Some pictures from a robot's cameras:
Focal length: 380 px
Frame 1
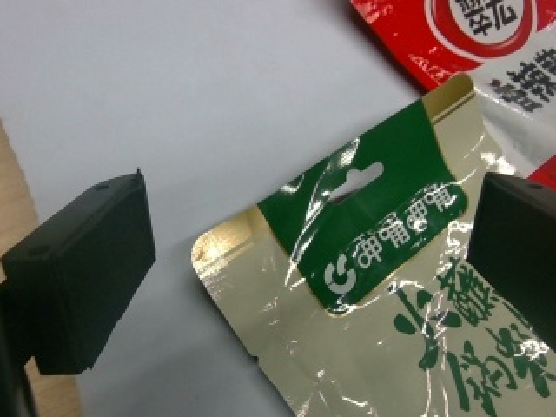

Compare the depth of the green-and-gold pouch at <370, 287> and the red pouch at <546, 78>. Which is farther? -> The red pouch
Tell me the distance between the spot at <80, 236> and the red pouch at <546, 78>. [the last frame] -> 0.235 metres
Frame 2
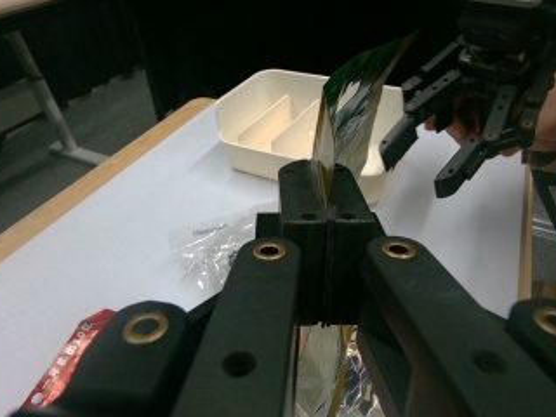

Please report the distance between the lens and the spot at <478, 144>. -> 0.238 metres
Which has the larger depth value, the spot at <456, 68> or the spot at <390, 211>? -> The spot at <390, 211>
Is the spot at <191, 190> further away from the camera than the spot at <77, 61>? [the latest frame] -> No
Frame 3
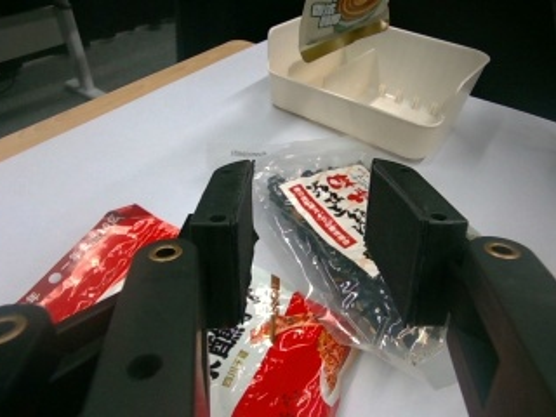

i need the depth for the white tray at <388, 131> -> 0.409 metres
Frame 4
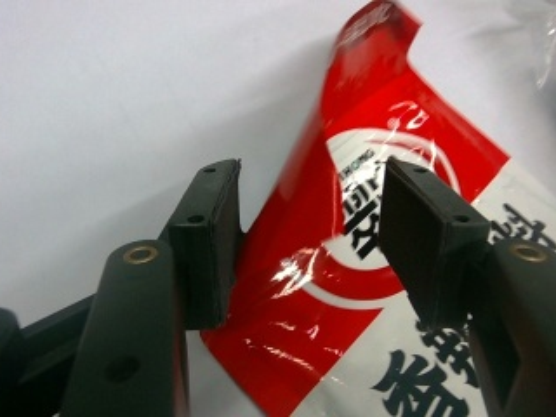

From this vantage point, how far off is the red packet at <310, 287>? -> 0.120 metres
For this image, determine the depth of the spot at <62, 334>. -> 0.066 metres
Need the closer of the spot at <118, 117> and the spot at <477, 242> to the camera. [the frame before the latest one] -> The spot at <477, 242>
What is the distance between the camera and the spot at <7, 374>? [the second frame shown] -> 0.322 metres
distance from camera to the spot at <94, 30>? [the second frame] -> 2.322 metres
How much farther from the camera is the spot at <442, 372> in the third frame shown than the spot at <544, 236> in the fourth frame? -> 0.069 metres
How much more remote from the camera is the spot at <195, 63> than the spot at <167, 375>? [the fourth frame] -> 0.105 metres
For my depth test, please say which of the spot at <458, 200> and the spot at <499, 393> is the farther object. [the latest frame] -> The spot at <458, 200>
